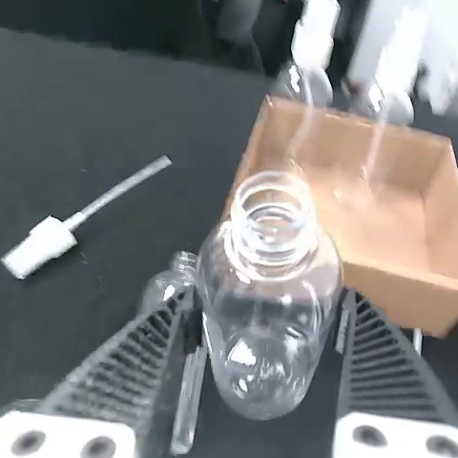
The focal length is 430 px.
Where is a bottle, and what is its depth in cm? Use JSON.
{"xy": [269, 264], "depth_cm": 10.9}
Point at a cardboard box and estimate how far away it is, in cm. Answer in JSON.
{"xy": [405, 243], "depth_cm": 31.2}
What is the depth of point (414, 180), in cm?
34.9
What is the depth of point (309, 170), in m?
0.364
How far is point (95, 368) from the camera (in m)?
0.093
